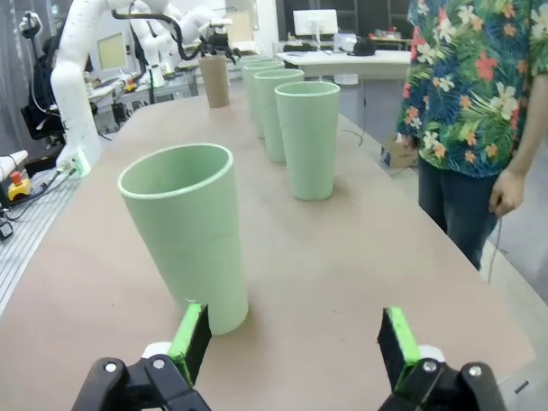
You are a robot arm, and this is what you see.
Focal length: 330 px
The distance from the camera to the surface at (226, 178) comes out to 0.7 feet.
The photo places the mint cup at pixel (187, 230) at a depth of 0.7 feet.
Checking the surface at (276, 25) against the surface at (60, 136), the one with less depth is the surface at (60, 136).
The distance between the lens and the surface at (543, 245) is 5.2 feet.
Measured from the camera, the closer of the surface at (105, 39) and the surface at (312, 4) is the surface at (105, 39).
